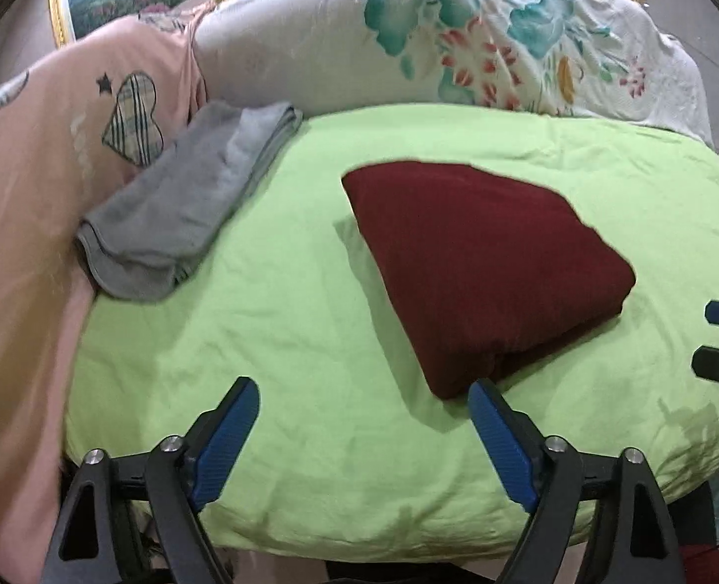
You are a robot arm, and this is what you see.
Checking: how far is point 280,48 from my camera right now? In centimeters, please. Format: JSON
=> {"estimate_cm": 47.6}
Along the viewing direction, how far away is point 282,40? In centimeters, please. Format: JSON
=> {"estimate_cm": 46.2}
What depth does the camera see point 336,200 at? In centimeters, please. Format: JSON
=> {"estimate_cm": 40.8}
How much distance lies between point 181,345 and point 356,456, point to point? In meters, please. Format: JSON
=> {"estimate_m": 0.205}
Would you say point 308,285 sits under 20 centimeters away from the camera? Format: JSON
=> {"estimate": false}
